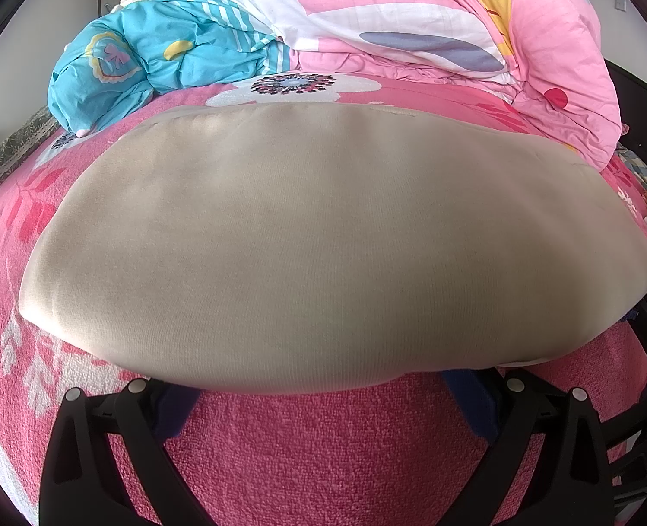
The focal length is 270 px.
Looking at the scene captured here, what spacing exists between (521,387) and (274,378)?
3.25 inches

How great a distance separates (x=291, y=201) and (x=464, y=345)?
0.076 meters

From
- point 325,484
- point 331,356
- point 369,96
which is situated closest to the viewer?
point 331,356

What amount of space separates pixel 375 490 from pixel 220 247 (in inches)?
4.79

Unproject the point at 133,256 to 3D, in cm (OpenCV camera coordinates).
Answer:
(-7.2, -0.3, 8.2)

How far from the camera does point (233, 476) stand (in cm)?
8.8

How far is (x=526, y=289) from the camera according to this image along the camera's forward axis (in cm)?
7.2

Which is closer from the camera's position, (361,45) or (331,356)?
(331,356)

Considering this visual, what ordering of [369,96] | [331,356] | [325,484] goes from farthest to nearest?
[369,96], [325,484], [331,356]

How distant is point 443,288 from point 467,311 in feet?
0.033

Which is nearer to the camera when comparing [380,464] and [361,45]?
[380,464]

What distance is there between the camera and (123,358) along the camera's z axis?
0.067 metres

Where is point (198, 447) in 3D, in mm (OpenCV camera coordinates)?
(-61, 88, 95)

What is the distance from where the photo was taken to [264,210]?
9.3cm

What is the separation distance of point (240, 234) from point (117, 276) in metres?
0.051

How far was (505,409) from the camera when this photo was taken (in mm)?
62

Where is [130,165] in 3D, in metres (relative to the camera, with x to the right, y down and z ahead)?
(-0.118, -0.060, 0.124)

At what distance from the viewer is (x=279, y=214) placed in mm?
91

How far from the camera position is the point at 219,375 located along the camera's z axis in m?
0.066

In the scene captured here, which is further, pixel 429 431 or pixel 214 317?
pixel 429 431

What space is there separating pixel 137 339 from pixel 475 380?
0.115 meters

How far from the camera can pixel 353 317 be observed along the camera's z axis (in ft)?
0.227

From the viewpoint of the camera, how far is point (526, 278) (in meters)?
0.074
